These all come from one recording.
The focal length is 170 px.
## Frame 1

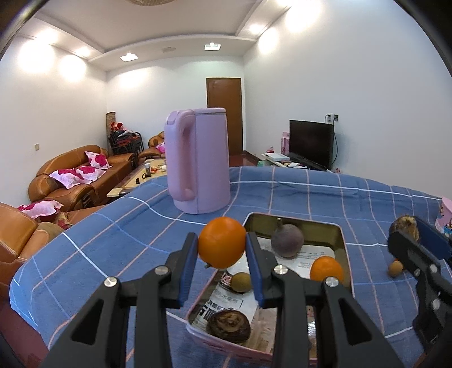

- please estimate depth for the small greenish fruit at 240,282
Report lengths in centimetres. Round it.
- 17 centimeters
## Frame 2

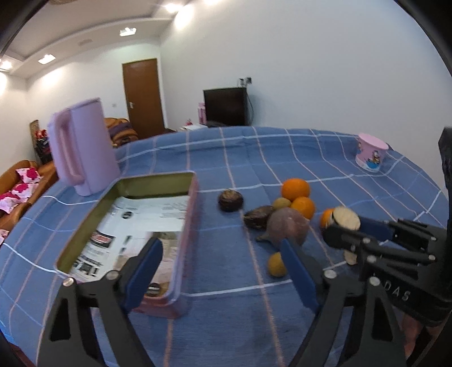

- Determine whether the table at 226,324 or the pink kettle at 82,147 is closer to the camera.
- The table
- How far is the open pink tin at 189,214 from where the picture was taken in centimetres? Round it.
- 19 centimeters
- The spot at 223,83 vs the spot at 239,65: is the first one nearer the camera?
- No
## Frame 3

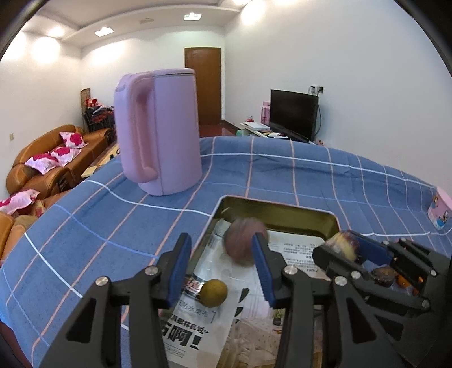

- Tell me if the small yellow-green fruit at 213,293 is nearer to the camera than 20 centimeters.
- Yes
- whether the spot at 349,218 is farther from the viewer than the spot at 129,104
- Yes
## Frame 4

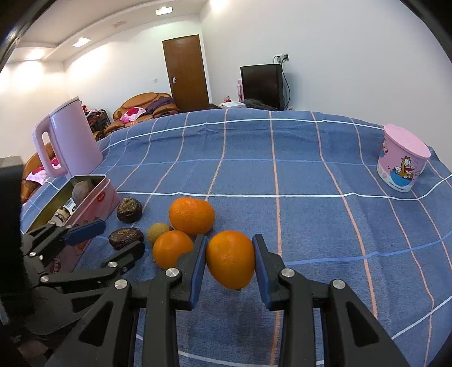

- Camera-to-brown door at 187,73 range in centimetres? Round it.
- 333 centimeters
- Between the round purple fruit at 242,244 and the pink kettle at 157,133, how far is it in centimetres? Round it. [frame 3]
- 20 centimeters
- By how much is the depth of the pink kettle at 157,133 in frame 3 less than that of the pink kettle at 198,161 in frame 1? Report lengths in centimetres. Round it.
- 8 centimeters
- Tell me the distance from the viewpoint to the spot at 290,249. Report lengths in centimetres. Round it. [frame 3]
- 20 centimeters
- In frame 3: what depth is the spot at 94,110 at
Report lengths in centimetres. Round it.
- 261 centimeters
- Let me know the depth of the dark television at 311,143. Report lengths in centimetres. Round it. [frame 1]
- 162 centimeters
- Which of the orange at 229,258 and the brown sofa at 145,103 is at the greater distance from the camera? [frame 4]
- The brown sofa
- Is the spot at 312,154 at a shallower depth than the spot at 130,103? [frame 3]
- No
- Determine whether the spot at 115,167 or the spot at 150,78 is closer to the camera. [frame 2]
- The spot at 115,167
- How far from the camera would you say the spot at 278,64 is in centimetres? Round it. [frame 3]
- 168 centimeters
